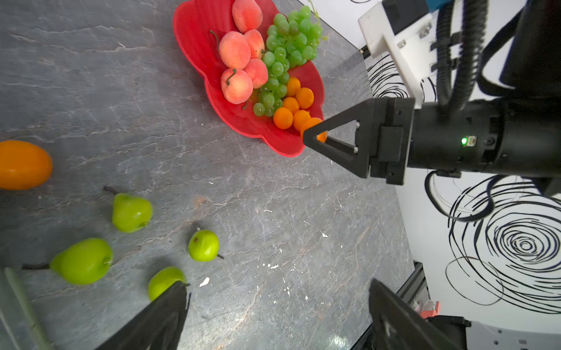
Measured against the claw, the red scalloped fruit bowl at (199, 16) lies left.
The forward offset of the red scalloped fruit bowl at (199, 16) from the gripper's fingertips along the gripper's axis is 239 mm.
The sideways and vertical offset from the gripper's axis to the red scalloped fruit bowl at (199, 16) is 97 mm to the left and 145 mm up.
